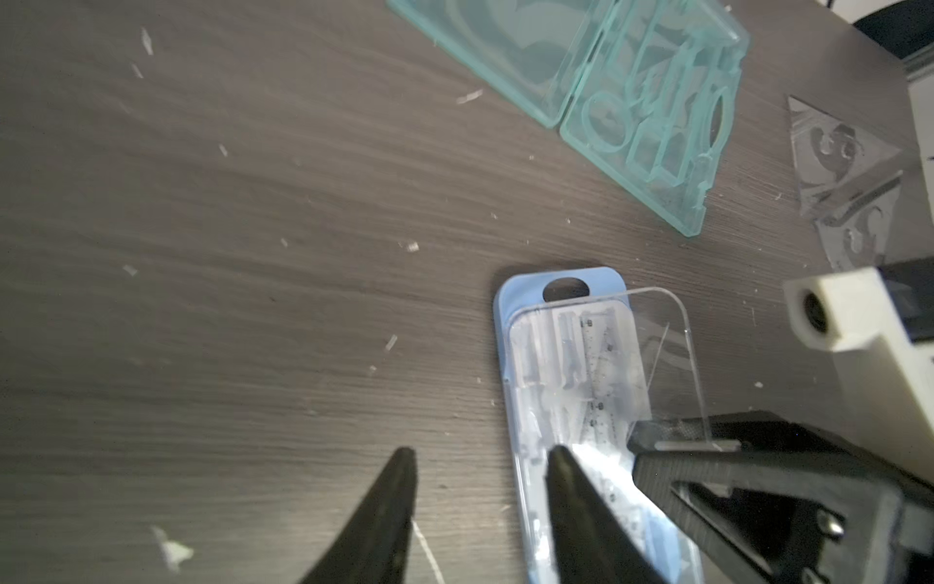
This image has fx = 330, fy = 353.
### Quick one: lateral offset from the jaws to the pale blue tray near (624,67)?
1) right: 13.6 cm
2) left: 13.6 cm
1

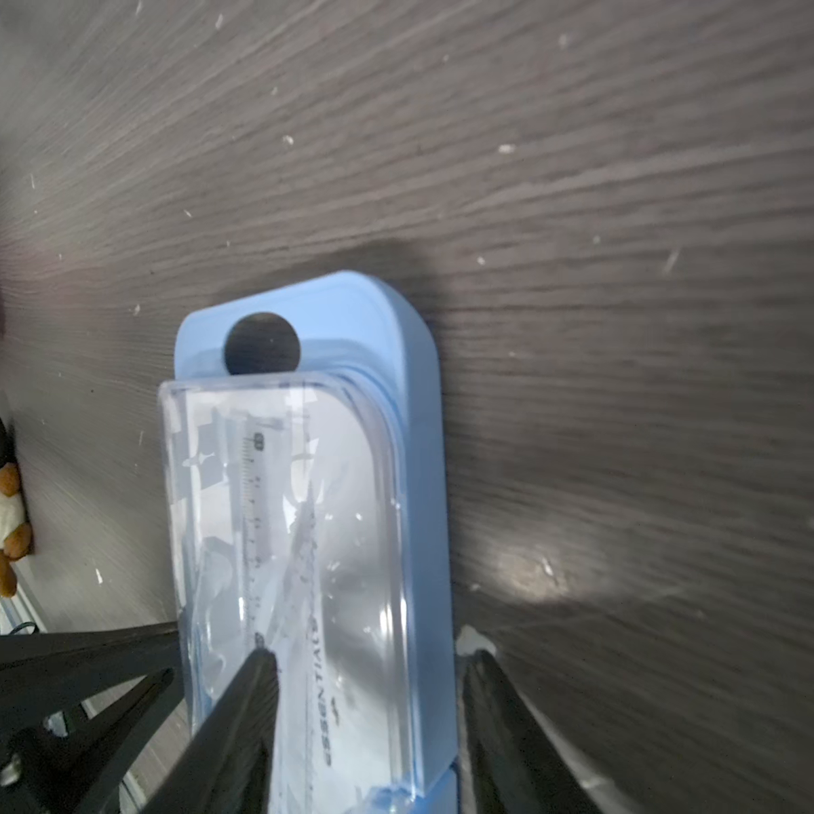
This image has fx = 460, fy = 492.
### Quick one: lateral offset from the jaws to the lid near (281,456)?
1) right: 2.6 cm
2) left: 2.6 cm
2

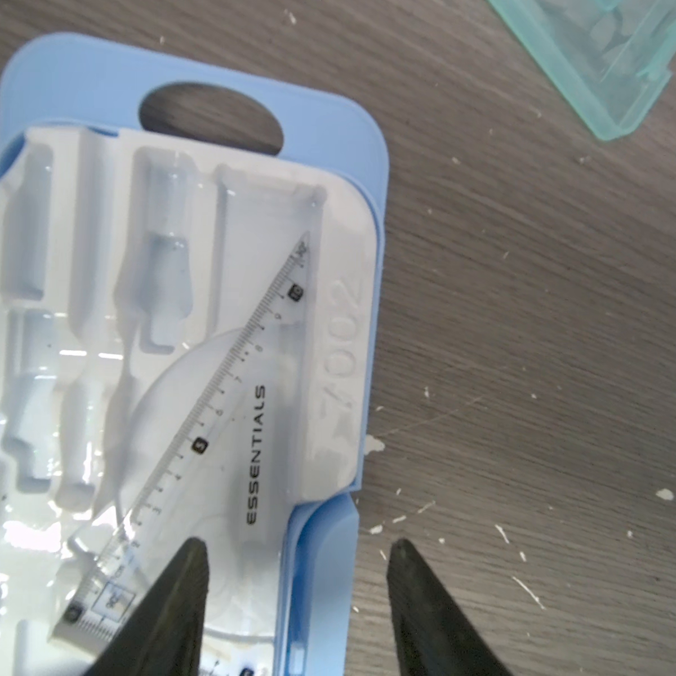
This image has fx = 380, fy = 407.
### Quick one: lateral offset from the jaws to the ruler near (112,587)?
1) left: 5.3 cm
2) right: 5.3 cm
1

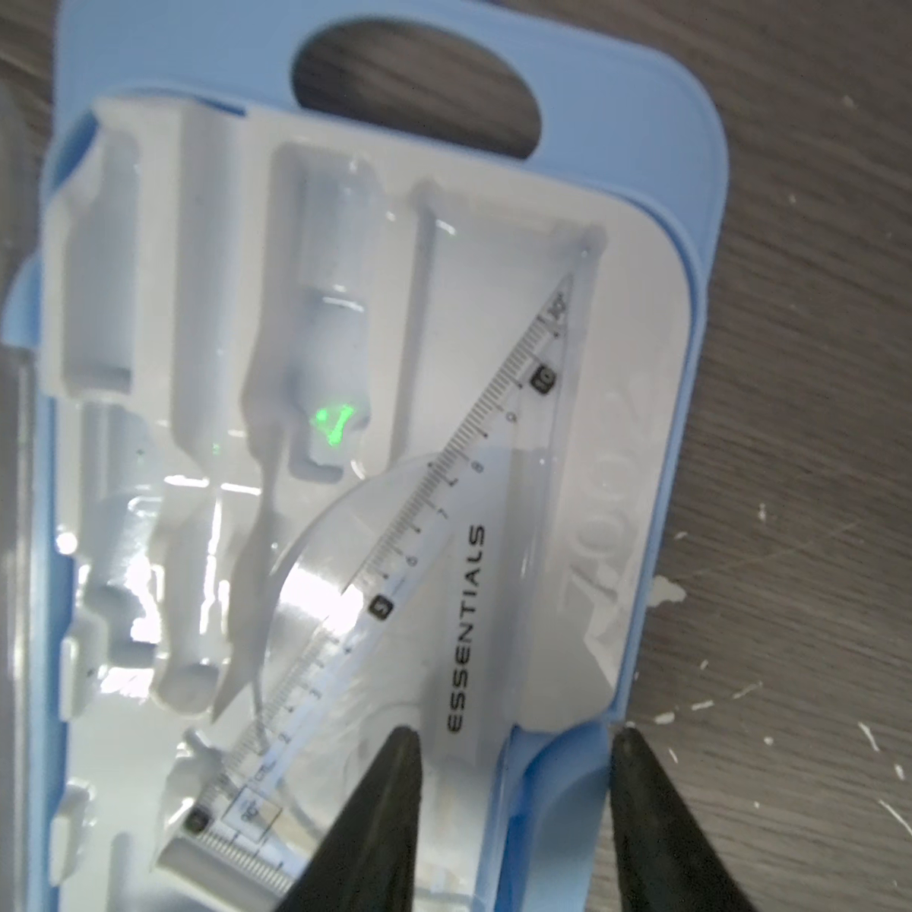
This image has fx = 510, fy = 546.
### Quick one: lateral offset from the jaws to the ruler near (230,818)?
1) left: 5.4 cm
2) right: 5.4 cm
1

